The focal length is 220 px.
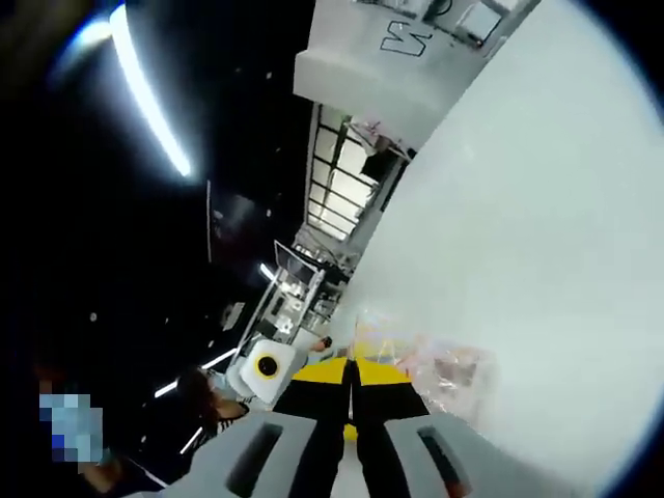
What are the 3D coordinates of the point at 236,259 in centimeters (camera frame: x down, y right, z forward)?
(0.9, -58.5, 106.9)

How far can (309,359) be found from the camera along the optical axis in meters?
0.259

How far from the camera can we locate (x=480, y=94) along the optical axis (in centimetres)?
41.3

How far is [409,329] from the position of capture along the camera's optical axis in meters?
0.261

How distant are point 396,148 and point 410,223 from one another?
8.212ft

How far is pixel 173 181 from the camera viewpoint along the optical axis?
179.5 centimetres

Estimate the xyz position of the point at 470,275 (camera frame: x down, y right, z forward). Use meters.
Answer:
(0.018, 0.127, 0.196)

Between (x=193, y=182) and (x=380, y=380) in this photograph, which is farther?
(x=193, y=182)

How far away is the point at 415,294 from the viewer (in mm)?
301

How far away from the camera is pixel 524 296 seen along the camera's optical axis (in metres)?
0.116

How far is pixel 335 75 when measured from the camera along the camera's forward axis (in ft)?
6.515

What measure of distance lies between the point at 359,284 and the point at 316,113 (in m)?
3.764

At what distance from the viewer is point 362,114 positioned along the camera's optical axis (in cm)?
237.9

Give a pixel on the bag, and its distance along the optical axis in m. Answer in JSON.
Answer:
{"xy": [446, 379], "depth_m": 0.147}

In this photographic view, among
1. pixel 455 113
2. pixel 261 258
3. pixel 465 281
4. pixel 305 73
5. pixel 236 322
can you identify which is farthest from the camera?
pixel 236 322

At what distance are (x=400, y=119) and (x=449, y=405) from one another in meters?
2.837

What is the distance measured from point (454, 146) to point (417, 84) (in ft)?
7.219

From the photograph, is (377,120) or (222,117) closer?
(222,117)
